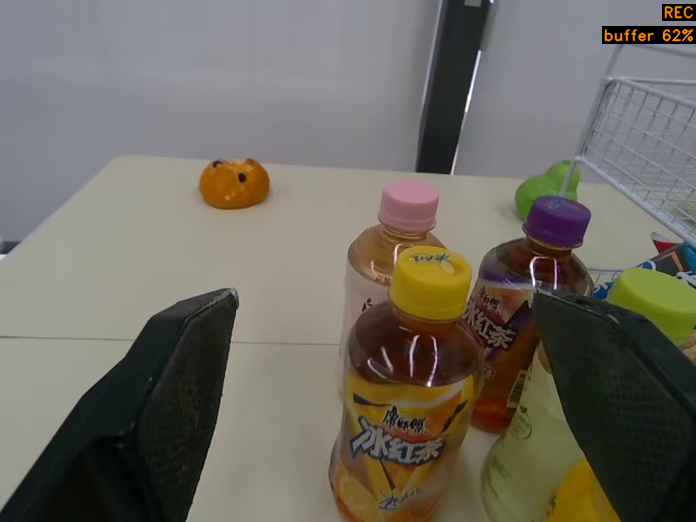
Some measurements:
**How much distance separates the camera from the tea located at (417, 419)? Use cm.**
16.4cm, roughly.

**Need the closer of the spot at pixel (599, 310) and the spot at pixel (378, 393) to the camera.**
It looks like the spot at pixel (599, 310) is nearer.

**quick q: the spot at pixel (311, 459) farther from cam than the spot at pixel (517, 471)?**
yes

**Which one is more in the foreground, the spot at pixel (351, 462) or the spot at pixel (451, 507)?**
The closer one is the spot at pixel (351, 462).

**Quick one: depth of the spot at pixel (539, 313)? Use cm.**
Estimated at 9.8cm.

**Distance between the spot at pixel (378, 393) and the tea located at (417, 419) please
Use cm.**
It's about 1.8cm.

